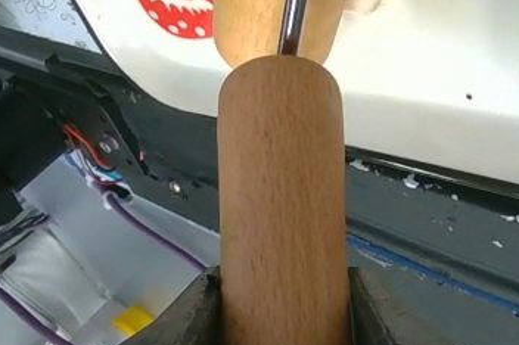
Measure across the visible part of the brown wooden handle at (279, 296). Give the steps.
Actual span ≈ 2.4 cm
Opposite edges: (222, 300), (347, 293)
Apparent span = √((347 − 222)² + (300 − 293)²) = 125 px
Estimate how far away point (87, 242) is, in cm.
77.2
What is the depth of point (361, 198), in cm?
30.1
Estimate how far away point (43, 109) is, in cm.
46.0
